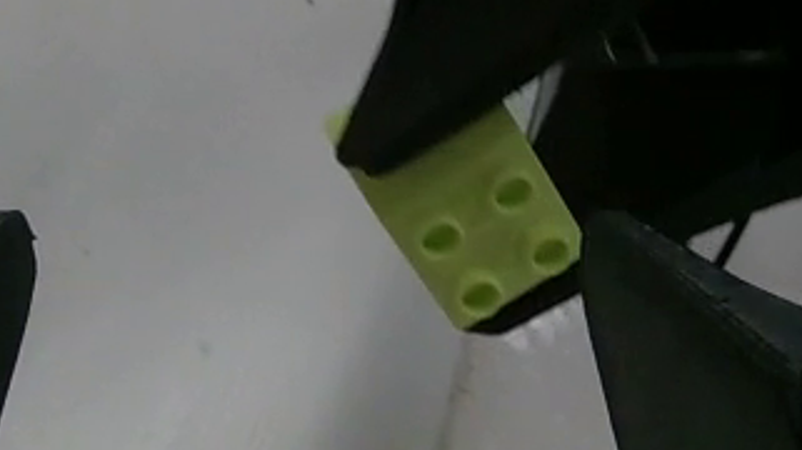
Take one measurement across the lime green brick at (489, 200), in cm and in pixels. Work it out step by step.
Actual span ≈ 3.1 cm
Opposite edges: (404, 254), (541, 168)
Span in pixels = √((541 − 404)² + (254 − 168)²) = 162 px
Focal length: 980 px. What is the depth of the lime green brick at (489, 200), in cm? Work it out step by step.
Distance = focal length × actual span ÷ span in pixels = 980 × 3.1 ÷ 162 = 18.8 cm
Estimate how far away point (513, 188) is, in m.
0.184
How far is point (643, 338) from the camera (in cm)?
11.6
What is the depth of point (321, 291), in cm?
43.0
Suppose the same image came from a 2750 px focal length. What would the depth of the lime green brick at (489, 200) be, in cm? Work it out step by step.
Distance = focal length × actual span ÷ span in pixels = 2750 × 3.1 ÷ 162 = 52.6 cm
